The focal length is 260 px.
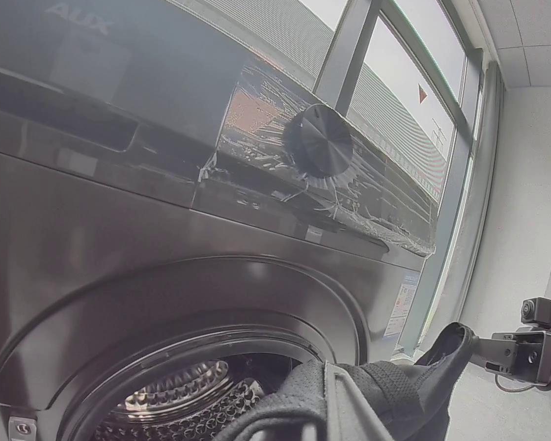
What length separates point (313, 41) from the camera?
964 mm

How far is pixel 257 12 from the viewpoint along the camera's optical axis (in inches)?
32.00

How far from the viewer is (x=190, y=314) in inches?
7.19

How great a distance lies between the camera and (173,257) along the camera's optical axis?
0.164 meters

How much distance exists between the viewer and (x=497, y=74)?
5.458ft

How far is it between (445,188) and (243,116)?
2074 millimetres

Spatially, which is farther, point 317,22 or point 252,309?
point 317,22

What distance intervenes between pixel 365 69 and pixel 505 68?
1.969m

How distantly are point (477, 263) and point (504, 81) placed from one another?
1.894 metres

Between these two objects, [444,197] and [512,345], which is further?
[444,197]

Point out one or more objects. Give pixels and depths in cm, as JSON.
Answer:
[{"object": "drum", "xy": [173, 407], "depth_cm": 42.6}]

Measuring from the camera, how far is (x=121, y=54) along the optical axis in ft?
0.396

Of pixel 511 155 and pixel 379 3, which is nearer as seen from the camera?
pixel 379 3

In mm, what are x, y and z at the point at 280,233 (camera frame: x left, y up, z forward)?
(-4, -10, 203)

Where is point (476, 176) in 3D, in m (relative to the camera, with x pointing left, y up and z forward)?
(-1.645, 0.390, 1.698)

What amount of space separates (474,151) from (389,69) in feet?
4.093

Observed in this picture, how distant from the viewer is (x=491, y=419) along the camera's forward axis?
85.9 centimetres

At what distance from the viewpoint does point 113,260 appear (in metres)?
0.144
